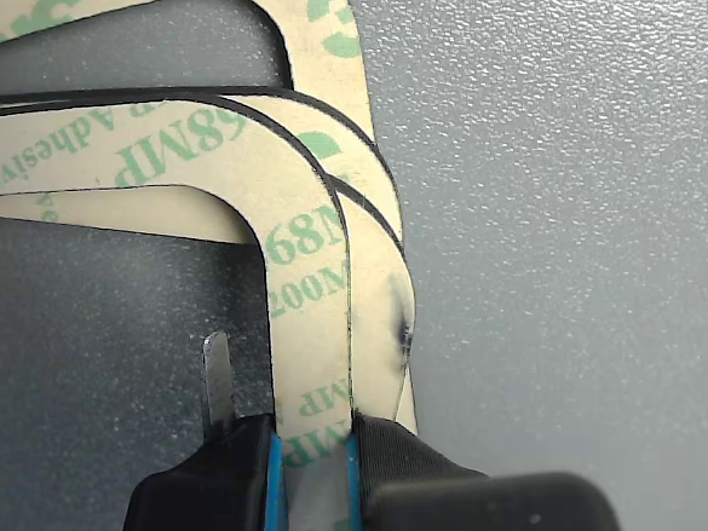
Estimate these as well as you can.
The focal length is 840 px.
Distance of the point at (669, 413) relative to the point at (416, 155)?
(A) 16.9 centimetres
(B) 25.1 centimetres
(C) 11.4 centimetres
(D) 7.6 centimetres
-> D
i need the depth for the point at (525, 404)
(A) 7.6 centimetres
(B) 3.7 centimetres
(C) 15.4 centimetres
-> C
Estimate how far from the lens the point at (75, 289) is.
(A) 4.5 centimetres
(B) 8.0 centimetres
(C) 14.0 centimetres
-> C
